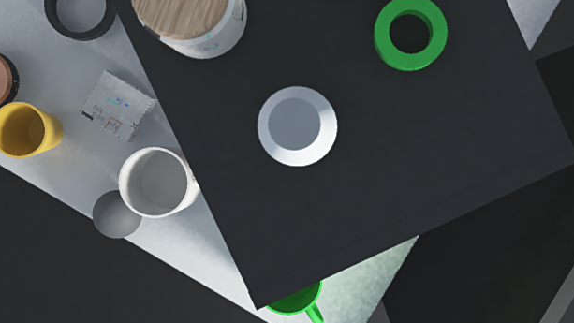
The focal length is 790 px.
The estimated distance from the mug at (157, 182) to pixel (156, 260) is 97.1 cm.
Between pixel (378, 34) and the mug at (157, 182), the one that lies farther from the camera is the mug at (157, 182).
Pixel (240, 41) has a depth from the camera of 58.9 cm.
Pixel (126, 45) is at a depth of 112.8 cm.
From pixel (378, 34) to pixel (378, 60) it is 2.5 cm.
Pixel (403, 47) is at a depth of 58.3 cm.
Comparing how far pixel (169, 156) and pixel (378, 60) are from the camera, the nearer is pixel (378, 60).
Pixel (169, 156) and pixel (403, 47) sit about 60.2 cm from each other.
